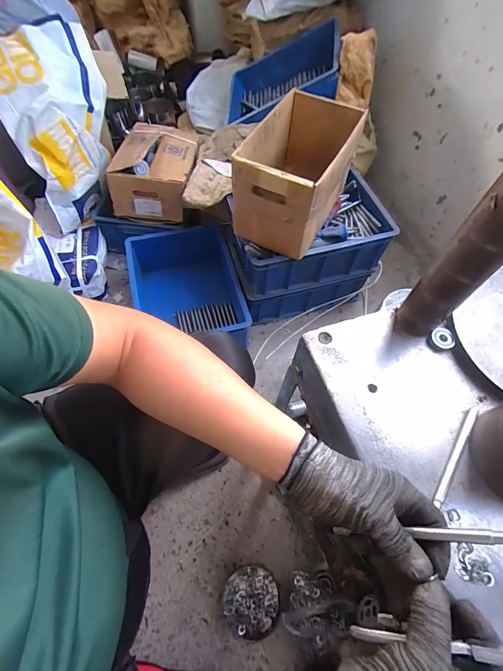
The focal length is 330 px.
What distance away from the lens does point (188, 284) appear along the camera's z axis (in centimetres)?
114.7

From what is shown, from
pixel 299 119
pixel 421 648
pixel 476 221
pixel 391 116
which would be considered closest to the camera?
pixel 421 648

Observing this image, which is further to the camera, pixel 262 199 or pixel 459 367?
pixel 262 199

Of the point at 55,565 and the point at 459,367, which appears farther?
the point at 459,367

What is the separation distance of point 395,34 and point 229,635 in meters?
1.779

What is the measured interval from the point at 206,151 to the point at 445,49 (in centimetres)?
74.5

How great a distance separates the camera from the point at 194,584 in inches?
27.54

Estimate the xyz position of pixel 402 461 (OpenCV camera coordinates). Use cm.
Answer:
(19.9, 16.6, 42.6)

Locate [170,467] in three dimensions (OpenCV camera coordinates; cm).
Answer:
(-11.9, 19.3, 47.3)

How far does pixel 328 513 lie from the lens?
0.305 metres

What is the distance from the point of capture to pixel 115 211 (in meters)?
1.004

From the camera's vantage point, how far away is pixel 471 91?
3.047ft

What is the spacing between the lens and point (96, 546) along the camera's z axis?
324mm

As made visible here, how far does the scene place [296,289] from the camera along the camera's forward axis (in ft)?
3.052

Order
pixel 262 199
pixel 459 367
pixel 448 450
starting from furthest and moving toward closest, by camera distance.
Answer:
pixel 262 199
pixel 459 367
pixel 448 450

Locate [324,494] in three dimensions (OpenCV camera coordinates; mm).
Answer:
(69, 150, 303)

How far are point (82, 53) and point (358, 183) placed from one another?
2.781ft

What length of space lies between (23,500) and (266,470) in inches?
8.52

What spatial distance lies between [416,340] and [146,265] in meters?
0.878

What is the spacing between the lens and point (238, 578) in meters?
0.703

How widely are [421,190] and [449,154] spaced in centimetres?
13.8

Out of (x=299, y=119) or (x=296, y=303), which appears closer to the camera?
(x=299, y=119)

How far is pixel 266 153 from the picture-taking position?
0.804 meters
